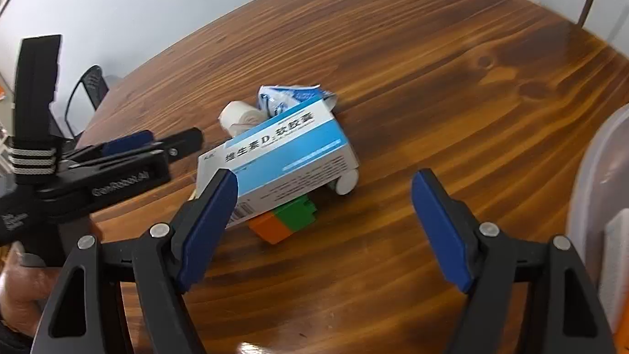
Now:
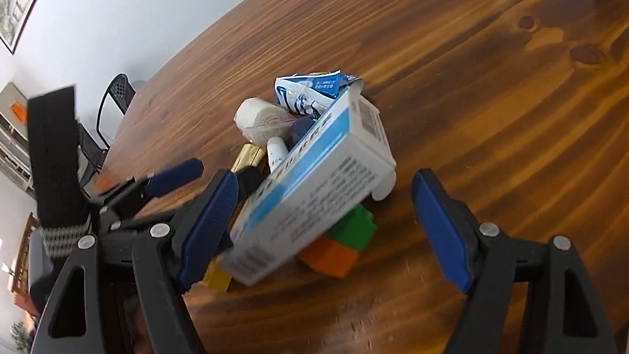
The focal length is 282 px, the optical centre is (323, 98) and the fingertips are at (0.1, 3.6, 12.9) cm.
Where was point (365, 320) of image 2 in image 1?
[327, 295]
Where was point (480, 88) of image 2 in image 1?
[437, 111]
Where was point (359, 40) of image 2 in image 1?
[337, 62]
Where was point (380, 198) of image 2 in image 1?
[343, 193]
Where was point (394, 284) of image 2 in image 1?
[353, 264]
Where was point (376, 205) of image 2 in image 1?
[340, 198]
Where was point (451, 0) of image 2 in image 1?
[423, 36]
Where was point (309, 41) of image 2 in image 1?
[291, 58]
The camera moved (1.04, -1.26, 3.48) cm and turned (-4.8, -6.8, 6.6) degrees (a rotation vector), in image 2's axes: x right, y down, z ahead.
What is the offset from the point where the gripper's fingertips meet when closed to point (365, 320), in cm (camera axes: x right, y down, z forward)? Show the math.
In image 1: (327, 295)
Lens distortion: too large to triangulate
Estimated depth ≈ 11.6 cm
Right of the camera ≈ 2.2 cm
Down from the camera ≈ 12.0 cm
Offset = (right, down, depth) − fingertips = (2.2, 12.0, 11.6) − (0.1, 3.6, 12.9) = (2.1, 8.4, -1.3) cm
Between the fingers? no
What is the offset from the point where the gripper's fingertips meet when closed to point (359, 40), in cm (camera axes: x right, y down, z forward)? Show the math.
In image 1: (337, 62)
Lens distortion: small
Without the rotation = (337, 62) rotated by (4.8, 6.8, -6.6) degrees = (366, 34)
Disparity in x = 366 − 359 = 7 px, too small to triangulate
Estimated depth ≈ 29.3 cm
Right of the camera ≈ 3.8 cm
Down from the camera ≈ -6.2 cm
Offset = (right, down, depth) − fingertips = (3.8, -6.2, 29.3) − (0.1, 3.6, 12.9) = (3.7, -9.8, 16.4) cm
Between the fingers? no
